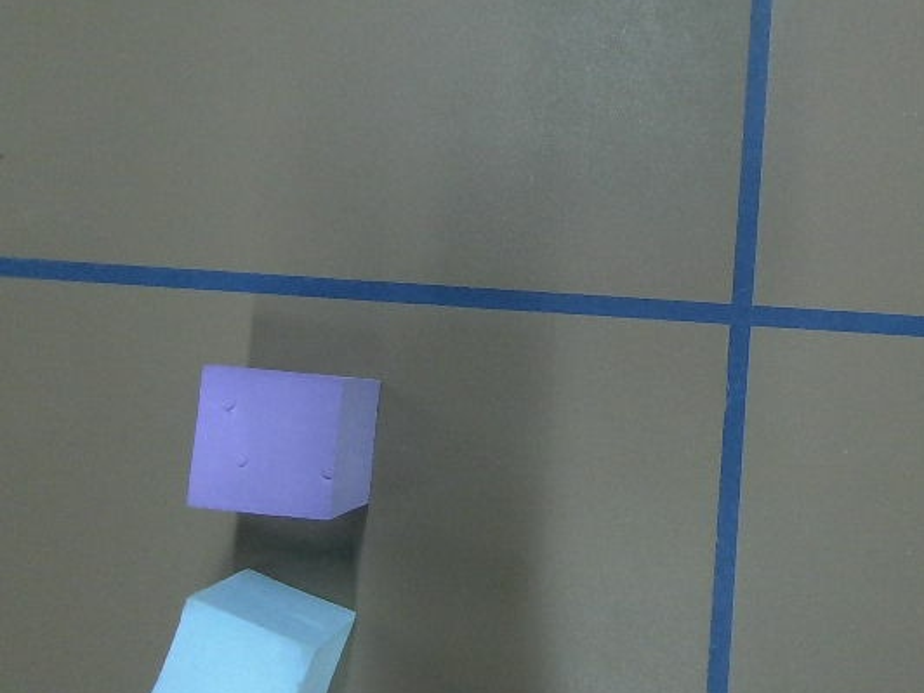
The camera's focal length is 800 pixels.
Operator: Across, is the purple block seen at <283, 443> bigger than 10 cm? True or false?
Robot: false
